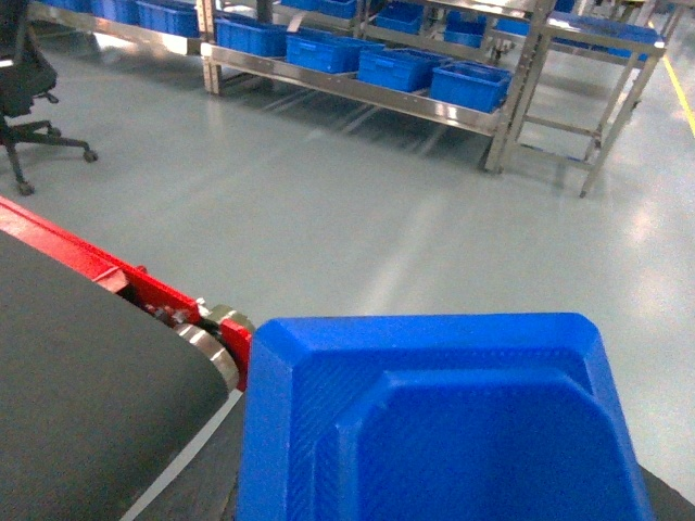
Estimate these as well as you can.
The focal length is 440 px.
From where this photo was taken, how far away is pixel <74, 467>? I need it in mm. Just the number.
308
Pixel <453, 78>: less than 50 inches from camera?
nope
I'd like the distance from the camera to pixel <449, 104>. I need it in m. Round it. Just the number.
2.31
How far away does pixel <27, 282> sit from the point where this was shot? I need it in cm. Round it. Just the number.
43
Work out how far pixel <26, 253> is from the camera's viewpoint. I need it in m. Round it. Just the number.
0.46
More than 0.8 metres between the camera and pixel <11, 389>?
nope
